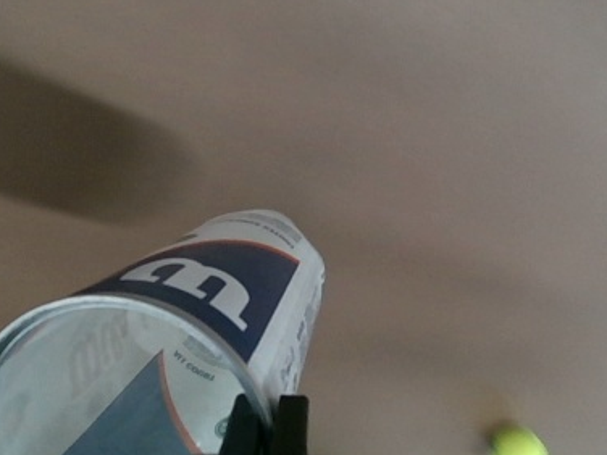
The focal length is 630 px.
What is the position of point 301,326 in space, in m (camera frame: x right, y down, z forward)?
(-0.001, 0.032, 0.203)

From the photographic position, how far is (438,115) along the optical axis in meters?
0.469

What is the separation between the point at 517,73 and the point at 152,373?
37.3 cm

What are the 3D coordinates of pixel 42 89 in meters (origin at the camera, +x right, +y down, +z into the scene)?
(-0.146, -0.077, 0.349)

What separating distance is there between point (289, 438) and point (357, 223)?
0.370 meters

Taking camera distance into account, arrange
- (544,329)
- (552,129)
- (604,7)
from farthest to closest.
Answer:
(544,329) → (552,129) → (604,7)

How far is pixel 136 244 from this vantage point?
43.4 centimetres

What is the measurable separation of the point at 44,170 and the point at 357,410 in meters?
0.422

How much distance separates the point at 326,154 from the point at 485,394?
439 millimetres

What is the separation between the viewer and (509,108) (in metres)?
0.492

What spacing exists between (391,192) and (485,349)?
0.283 meters

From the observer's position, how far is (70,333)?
0.192m

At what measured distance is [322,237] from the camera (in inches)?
19.55

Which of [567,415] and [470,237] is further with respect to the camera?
[567,415]

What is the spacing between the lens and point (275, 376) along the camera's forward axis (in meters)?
0.159

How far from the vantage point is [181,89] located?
14.98 inches

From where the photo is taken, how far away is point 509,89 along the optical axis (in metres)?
0.480

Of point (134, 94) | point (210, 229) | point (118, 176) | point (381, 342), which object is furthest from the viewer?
point (381, 342)

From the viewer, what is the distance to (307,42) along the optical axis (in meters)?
0.394

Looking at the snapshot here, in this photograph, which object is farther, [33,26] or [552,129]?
[552,129]

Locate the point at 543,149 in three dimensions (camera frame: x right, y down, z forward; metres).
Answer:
(0.207, -0.068, 0.535)

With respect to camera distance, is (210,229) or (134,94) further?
(134,94)

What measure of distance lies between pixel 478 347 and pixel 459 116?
0.998ft
